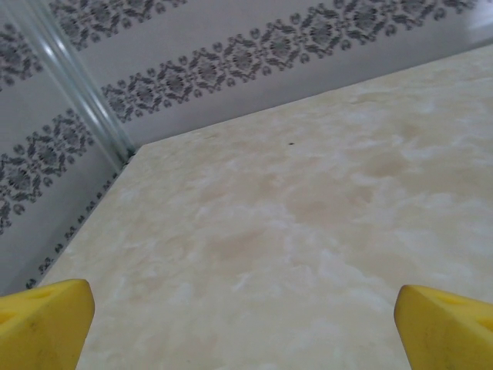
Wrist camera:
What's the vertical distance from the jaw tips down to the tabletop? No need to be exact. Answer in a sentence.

The tool tip's height over the tabletop is 95 mm.

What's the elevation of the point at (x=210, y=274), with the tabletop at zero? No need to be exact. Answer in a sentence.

The point at (x=210, y=274) is 0 mm above the tabletop.

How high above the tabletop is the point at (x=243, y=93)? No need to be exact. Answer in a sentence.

The point at (x=243, y=93) is 20 mm above the tabletop.

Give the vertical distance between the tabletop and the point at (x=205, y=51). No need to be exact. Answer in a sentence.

The point at (x=205, y=51) is 100 mm above the tabletop.

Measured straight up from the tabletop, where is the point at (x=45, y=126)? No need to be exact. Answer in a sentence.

Measured up from the tabletop, the point at (x=45, y=126) is at 100 mm.

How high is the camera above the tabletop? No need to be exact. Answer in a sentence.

The lens's height over the tabletop is 172 mm.

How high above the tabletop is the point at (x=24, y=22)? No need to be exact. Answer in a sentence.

The point at (x=24, y=22) is 229 mm above the tabletop.

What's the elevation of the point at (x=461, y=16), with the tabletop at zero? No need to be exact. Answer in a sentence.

The point at (x=461, y=16) is 31 mm above the tabletop.

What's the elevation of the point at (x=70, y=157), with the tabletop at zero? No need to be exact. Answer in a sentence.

The point at (x=70, y=157) is 44 mm above the tabletop.

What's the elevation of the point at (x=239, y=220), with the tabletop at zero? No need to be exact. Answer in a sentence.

The point at (x=239, y=220) is 0 mm above the tabletop.

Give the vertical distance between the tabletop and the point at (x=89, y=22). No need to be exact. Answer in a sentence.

Relative to the tabletop, the height of the point at (x=89, y=22) is 197 mm.

